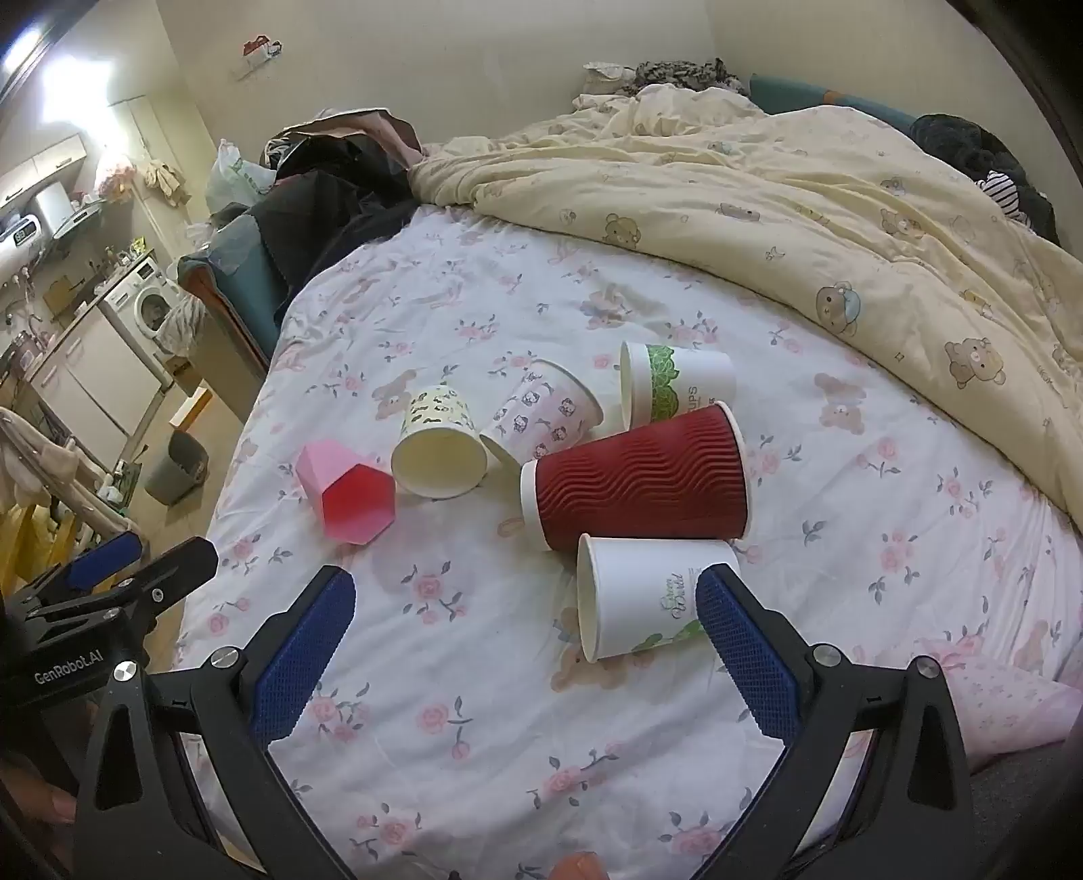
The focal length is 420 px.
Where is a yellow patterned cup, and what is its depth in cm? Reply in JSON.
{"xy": [436, 441], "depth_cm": 28.8}
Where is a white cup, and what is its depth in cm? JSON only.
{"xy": [649, 596], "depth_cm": 18.3}
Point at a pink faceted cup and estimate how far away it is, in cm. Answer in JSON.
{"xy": [348, 490], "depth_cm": 28.3}
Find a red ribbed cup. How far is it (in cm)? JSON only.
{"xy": [636, 477], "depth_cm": 22.1}
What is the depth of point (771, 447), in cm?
27.2
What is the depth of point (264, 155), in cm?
92.2
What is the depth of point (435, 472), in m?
0.31
